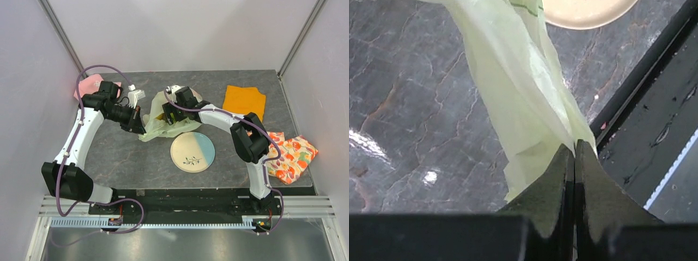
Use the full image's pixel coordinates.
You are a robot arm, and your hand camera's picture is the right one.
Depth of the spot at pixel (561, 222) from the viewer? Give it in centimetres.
7.5 cm.
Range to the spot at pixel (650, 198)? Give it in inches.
19.1 in.
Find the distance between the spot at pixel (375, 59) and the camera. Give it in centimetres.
30.6 cm.
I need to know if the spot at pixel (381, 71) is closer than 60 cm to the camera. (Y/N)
Y.
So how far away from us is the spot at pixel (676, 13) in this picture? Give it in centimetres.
42.9 cm.
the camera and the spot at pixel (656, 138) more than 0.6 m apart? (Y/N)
N.
